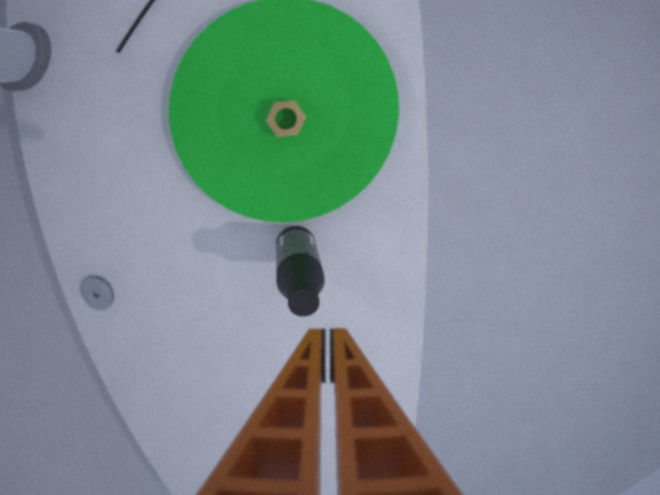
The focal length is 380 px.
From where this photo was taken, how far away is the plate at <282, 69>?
From where the picture was taken, the plate at <282, 69> is about 393mm away.
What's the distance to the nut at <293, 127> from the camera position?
The distance between the camera and the nut at <293, 127> comes out to 401mm.
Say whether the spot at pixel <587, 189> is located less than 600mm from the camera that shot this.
no
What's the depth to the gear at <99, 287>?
The gear at <99, 287> appears at a camera distance of 456mm.
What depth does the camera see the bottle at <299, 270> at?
From the lens, the bottle at <299, 270> is about 367mm away.
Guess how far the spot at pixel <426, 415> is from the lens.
The spot at pixel <426, 415> sits 1695mm from the camera.
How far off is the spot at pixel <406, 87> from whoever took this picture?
The spot at pixel <406, 87> appears at a camera distance of 422mm.
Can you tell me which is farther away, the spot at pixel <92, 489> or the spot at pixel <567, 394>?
Checking the spot at pixel <92, 489> against the spot at pixel <567, 394>, the farther from the camera turns out to be the spot at pixel <567, 394>.
